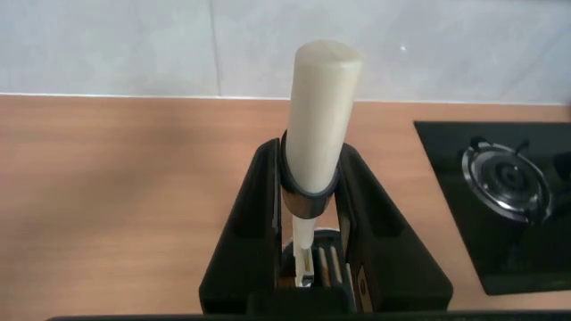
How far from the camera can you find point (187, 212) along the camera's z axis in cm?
56.7

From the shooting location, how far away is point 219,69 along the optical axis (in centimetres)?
71.1

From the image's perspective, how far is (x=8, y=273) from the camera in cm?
46.4

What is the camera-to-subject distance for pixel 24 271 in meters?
0.468

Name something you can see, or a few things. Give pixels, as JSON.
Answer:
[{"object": "knife", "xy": [318, 107]}]

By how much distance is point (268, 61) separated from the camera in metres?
0.707

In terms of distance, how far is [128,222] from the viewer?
0.538m

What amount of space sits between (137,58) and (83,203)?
1.129ft

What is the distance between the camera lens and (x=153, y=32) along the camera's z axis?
24.15 inches

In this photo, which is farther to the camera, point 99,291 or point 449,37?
point 449,37

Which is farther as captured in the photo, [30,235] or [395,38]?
[395,38]

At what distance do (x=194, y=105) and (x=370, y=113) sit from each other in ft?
1.472

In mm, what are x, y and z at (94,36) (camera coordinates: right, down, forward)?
(-410, -274, 605)

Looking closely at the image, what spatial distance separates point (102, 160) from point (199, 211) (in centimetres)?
23.8

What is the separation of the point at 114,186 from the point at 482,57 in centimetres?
91.9

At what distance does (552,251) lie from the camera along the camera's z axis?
0.499m

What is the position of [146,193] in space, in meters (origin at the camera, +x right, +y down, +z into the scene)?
(-0.280, 0.057, 0.575)
